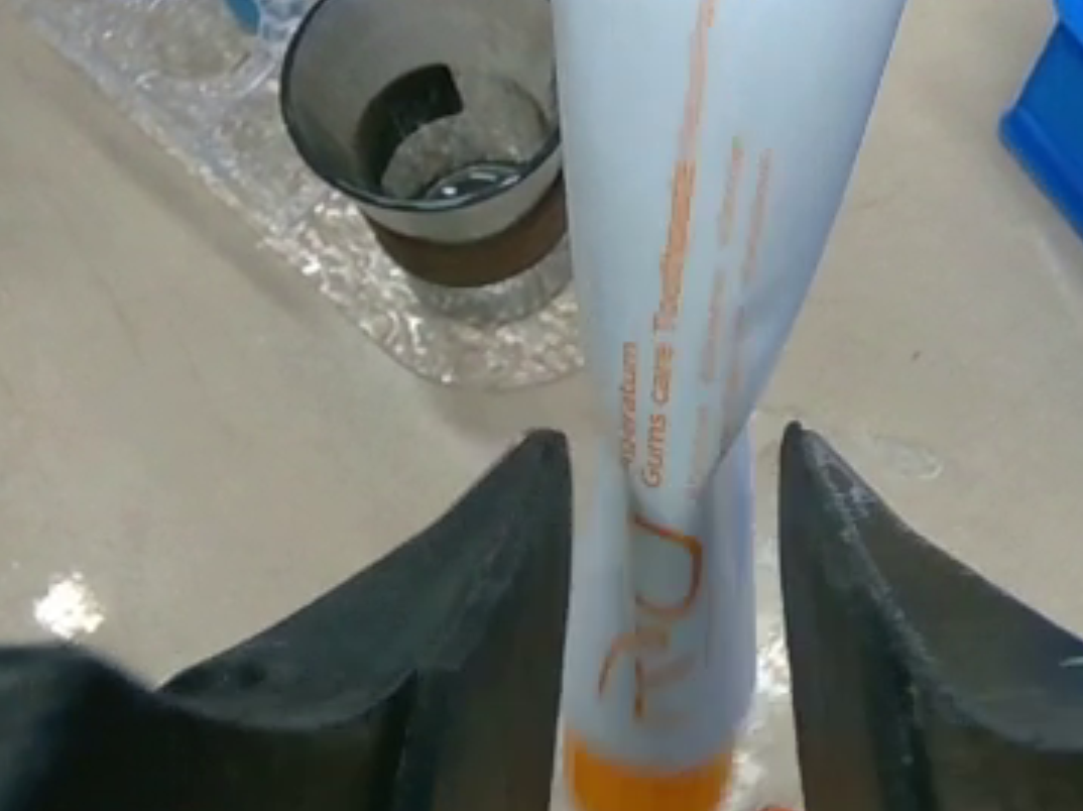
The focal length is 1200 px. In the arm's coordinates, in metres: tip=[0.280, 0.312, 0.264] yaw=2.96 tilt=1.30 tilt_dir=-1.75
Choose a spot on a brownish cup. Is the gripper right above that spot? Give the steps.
Brownish cup: at (428, 128)
Going straight down, the gripper lands at: (672, 476)
Gap right in the picture ≈ -0.084 m
Gap up in the picture ≈ 0.172 m
Picture right, in the arm's axes = (cos(yaw), sin(yaw)) = (cos(2.96), sin(2.96)) = (-0.984, 0.181)
Picture up, in the arm's axes = (-sin(yaw), cos(yaw)) = (-0.181, -0.984)
Move = gap right × picture right + gap up × picture up = -0.084 × (-0.984, 0.181) + 0.172 × (-0.181, -0.984) = (0.052, -0.184) m
Target = tip + move = (0.280, 0.312) + (0.052, -0.184) = (0.332, 0.128) m
Length of the move = √(0.052² + (-0.184)²) = 0.191 m
Lined up (within 0.02 m)? 0.191 ≥ 0.02, so no
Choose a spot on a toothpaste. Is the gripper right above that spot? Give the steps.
Toothpaste: at (676, 264)
Going straight down, the gripper lands at: (672, 476)
Gap right in the picture ≈ 0.000 m
Gap up in the picture ≈ 0.020 m
Picture right, in the arm's axes = (cos(yaw), sin(yaw)) = (cos(2.96), sin(2.96)) = (-0.984, 0.181)
Picture up, in the arm's axes = (-sin(yaw), cos(yaw)) = (-0.181, -0.984)
Move = gap right × picture right + gap up × picture up = 0.000 × (-0.984, 0.181) + 0.020 × (-0.181, -0.984) = (-0.004, -0.020) m
Target = tip + move = (0.280, 0.312) + (-0.004, -0.020) = (0.276, 0.292) m
Length of the move = √((-0.004)² + (-0.020)²) = 0.02040 m
Lined up (within 0.02 m)? 0.02040 ≥ 0.02, so no
